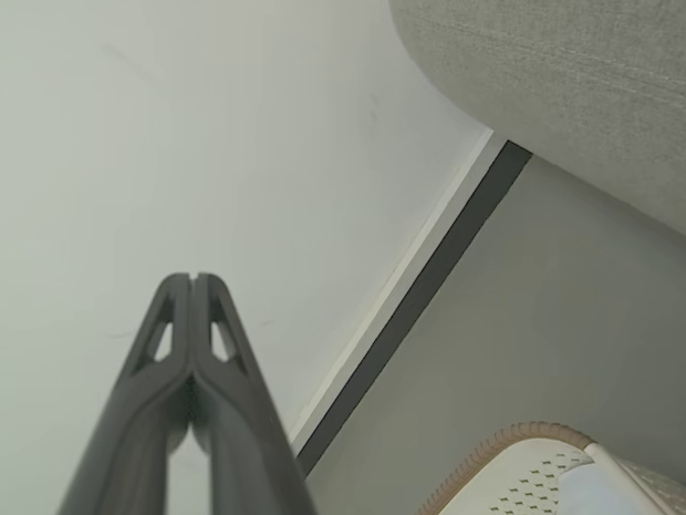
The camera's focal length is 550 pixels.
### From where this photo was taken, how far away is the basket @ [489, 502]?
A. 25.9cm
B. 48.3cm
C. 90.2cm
B

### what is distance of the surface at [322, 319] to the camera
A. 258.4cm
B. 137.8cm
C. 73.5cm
C

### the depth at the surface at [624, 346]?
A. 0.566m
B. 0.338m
A

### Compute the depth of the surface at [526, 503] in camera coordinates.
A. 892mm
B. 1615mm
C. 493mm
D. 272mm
C

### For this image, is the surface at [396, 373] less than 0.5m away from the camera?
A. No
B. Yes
A

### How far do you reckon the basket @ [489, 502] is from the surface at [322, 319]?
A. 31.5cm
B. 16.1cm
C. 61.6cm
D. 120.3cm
A

